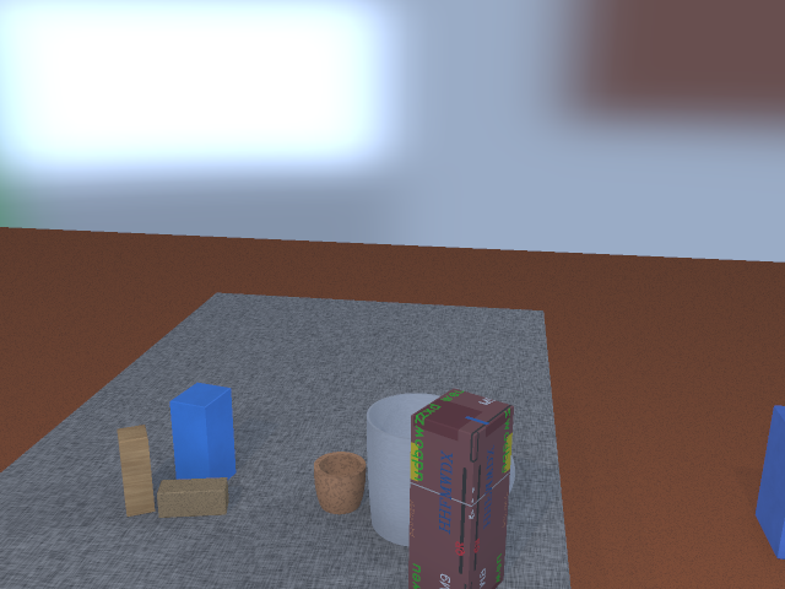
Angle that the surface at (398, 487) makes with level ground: 88 degrees
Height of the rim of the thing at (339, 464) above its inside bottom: 3 cm
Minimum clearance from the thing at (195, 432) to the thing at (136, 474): 2 cm
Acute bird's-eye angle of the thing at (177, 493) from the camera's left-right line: 6 degrees
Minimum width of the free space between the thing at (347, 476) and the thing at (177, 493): 8 cm
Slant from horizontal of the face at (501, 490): 90 degrees
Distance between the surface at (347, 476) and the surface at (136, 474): 18 cm
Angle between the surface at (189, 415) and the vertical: 0 degrees
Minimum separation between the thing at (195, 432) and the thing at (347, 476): 9 cm
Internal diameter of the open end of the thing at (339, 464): 4 cm
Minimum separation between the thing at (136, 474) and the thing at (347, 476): 14 cm
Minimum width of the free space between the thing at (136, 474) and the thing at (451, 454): 24 cm
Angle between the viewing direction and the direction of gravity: 72 degrees
